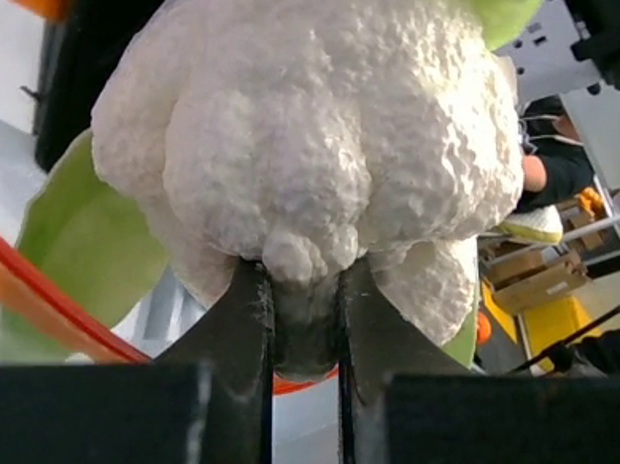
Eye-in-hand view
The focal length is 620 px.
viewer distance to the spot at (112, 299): 0.16 meters
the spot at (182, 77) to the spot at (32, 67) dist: 0.39 meters
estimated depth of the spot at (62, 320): 0.15 meters
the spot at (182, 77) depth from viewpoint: 0.12 meters
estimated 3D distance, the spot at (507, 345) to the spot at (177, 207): 4.57 meters
